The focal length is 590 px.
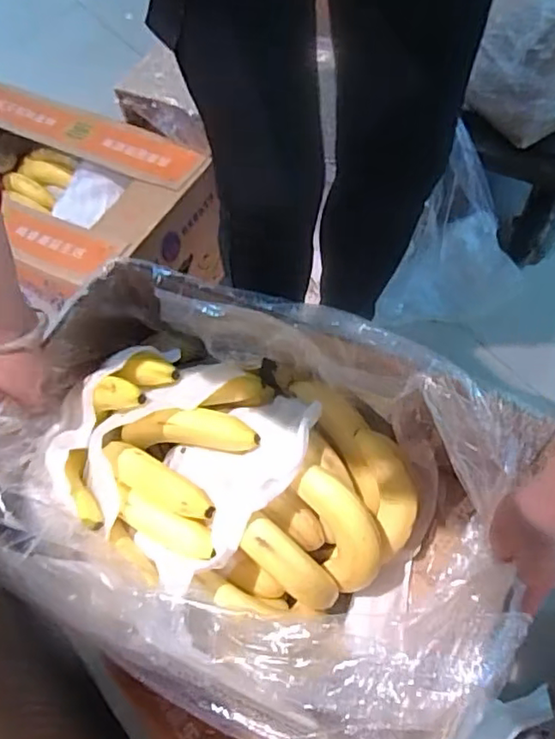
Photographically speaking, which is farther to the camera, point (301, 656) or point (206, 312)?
point (206, 312)

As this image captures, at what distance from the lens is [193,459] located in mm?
587

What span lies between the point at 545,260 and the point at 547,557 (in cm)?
74.8

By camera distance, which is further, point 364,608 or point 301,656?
point 364,608

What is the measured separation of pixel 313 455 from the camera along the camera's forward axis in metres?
0.545

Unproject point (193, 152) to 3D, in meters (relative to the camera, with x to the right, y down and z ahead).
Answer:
(-0.126, -0.330, 0.982)

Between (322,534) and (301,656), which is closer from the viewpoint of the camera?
(301,656)

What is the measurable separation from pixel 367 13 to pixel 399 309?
1.905 feet

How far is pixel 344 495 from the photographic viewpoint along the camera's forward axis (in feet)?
1.739

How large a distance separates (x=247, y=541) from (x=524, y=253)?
32.48 inches

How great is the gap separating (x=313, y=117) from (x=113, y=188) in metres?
0.554

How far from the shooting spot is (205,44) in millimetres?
513

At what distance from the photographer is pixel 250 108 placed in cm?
53.8

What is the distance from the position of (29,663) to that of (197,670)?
0.265 metres

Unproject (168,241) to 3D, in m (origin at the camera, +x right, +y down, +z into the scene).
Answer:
(-0.163, -0.187, 0.949)

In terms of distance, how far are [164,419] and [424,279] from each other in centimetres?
71.4

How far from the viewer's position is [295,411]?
0.573 meters

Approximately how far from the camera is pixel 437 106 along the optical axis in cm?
58.6

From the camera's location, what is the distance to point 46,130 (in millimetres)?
1073

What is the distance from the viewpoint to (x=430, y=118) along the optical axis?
59.3 cm

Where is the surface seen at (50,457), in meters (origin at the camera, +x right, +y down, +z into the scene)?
(-0.210, 0.088, 0.558)
